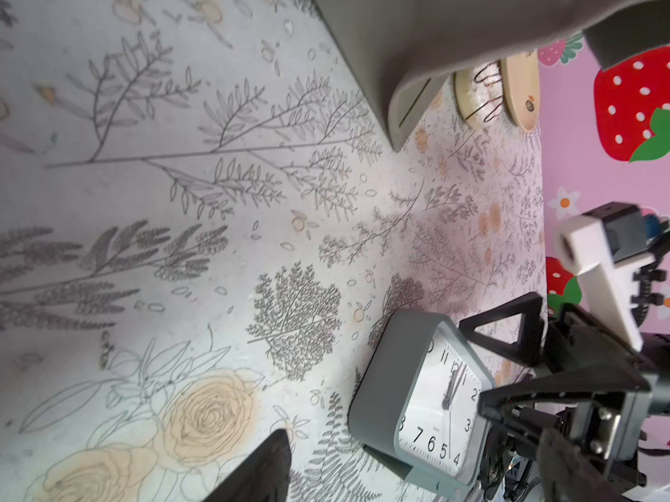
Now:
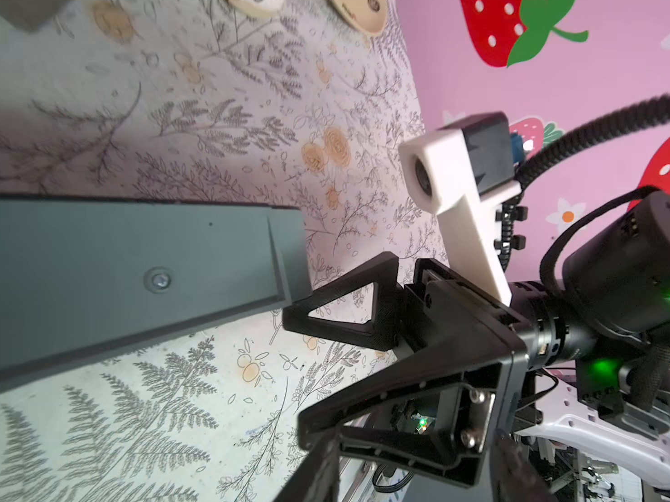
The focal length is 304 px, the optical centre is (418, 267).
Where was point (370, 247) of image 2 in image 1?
[501, 297]
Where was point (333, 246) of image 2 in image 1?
[483, 293]
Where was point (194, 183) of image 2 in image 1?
[433, 241]
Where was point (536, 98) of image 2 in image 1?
[654, 193]
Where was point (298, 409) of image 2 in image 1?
[453, 417]
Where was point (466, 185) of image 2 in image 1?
moved
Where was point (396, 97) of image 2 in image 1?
[530, 175]
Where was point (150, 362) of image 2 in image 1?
hidden
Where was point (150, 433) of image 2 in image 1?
hidden
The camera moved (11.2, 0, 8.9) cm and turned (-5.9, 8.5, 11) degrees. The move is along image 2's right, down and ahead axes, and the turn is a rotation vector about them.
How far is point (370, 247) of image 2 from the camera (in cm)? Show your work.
Same point in image 1: (501, 297)
Lens distortion: small
With the camera's turn undone = (501, 297) rotated by (5.9, -8.5, -11) degrees = (455, 254)
Shift in x = 455 - 370 = 85 px
Pixels from centre = 455 - 418 = 37 px
Depth = (focal length * move right - pixels from centre * move ahead) / shift = (304 * 11.2 - 37 * 8.9) / 85 = (3404.8 - 329.3) / 85 = 3075.5 / 85 = 36.2 cm
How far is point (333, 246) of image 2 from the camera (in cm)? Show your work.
Same point in image 1: (483, 293)
Lens distortion: small
With the camera's turn undone = (483, 293) rotated by (5.9, -8.5, -11) degrees = (438, 253)
Shift in x = 438 - 333 = 105 px
Pixels from centre = 438 - 418 = 20 px
Depth = (focal length * move right - pixels from centre * move ahead) / shift = (304 * 11.2 - 20 * 8.9) / 105 = (3404.8 - 178) / 105 = 3226.8 / 105 = 30.7 cm
